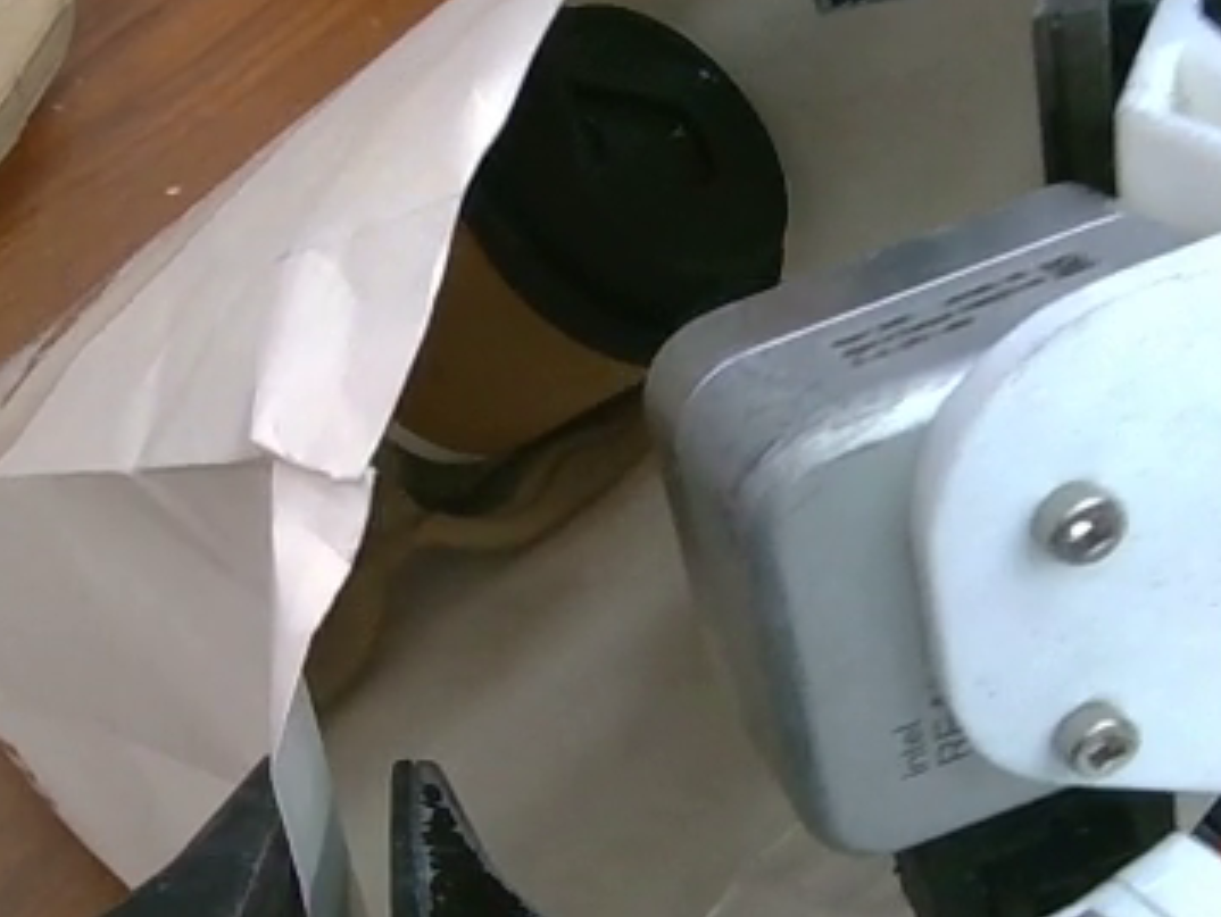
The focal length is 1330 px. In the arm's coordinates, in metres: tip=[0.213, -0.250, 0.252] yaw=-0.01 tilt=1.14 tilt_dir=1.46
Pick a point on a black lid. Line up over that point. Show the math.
Black lid: pixel (629, 206)
Going straight down, the gripper lands at: (213, 881)
Error right in the image ≈ 0.077 m
Error up in the image ≈ 0.141 m
Image right, in the arm's axes = (cos(yaw), sin(yaw)) = (cos(-0.01), sin(-0.01)) = (1.000, -0.010)
Image up, in the arm's axes = (-sin(yaw), cos(yaw)) = (0.010, 1.000)
Move = error right × image right + error up × image up = 0.077 × (1.000, -0.010) + 0.141 × (0.010, 1.000) = (0.078, 0.140) m
Target = tip + move = (0.213, -0.250) + (0.078, 0.140) = (0.291, -0.110) m
Length of the move = √(0.078² + 0.140²) = 0.160 m
Lined up before moving (within 0.02 m)? 0.160 ≥ 0.02, so no
